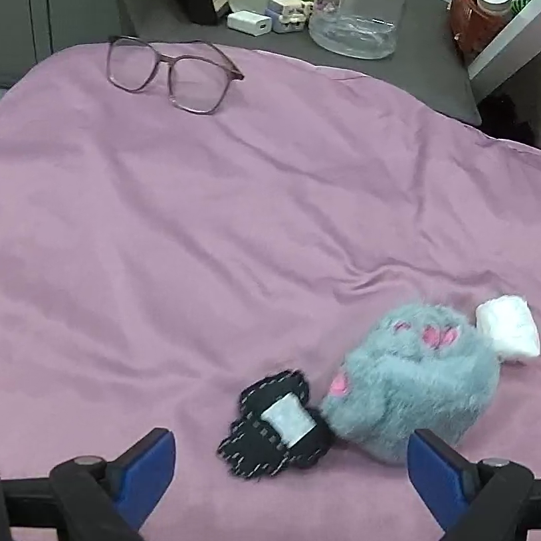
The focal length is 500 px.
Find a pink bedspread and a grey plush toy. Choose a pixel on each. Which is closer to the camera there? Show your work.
Pink bedspread: at (111, 261), depth: about 31.4 cm
Grey plush toy: at (425, 369), depth: about 24.5 cm
Depths: 24.5 < 31.4
Closer: grey plush toy
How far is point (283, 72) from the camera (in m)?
0.44
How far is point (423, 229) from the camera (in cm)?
37.6
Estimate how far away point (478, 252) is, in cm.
37.6
